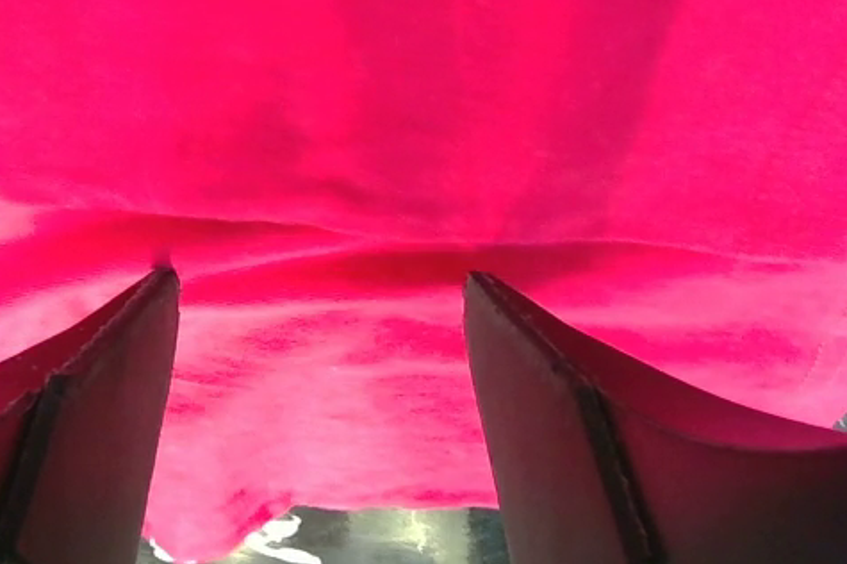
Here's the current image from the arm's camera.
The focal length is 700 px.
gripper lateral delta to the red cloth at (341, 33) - right by 0.4 centimetres
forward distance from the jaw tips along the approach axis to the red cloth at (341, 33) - 1.1 centimetres
